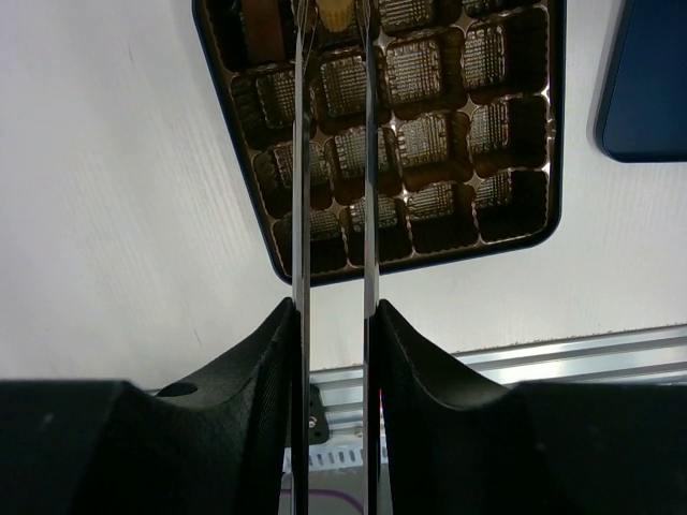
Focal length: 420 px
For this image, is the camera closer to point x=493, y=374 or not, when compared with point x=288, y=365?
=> no
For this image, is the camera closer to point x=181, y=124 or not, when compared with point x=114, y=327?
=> yes
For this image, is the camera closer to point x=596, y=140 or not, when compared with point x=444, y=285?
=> yes
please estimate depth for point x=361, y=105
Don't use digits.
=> twenty-seven centimetres
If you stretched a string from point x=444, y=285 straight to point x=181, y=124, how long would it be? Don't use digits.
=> twenty-three centimetres
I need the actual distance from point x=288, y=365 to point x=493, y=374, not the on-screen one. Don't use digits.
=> thirty-two centimetres
